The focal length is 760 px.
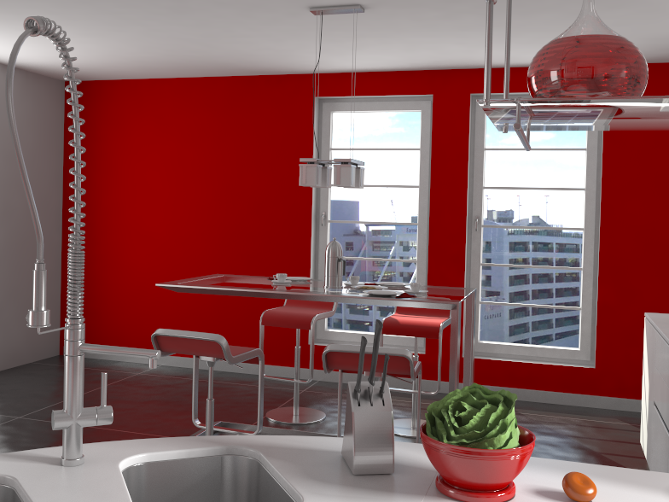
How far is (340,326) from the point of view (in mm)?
6519

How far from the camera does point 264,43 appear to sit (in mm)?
5245

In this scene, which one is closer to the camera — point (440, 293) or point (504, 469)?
point (504, 469)

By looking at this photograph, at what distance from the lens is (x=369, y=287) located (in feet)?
14.0

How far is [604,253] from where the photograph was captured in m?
5.77

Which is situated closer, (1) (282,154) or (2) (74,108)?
(2) (74,108)

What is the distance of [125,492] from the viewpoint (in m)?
1.47

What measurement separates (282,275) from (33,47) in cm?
278

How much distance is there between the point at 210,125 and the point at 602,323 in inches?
144

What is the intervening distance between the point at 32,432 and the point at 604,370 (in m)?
4.08

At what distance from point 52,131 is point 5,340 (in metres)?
1.93

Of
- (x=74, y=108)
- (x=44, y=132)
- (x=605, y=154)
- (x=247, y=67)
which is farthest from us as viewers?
(x=44, y=132)

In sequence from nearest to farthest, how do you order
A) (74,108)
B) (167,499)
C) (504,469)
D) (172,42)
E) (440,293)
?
(504,469), (74,108), (167,499), (440,293), (172,42)

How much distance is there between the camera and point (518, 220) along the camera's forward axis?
238 inches

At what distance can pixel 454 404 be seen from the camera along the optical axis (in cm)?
156

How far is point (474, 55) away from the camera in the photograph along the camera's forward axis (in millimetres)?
5480

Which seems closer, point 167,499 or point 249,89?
point 167,499

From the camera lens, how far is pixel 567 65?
1325 millimetres

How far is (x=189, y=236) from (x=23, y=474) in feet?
17.3

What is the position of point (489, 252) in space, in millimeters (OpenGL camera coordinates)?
(1249, -9, -6132)

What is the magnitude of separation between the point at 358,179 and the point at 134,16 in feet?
5.68

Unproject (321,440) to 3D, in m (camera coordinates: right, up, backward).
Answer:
(-0.03, -0.46, -1.84)

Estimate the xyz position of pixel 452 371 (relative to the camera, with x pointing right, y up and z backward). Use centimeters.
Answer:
(59, -61, -384)
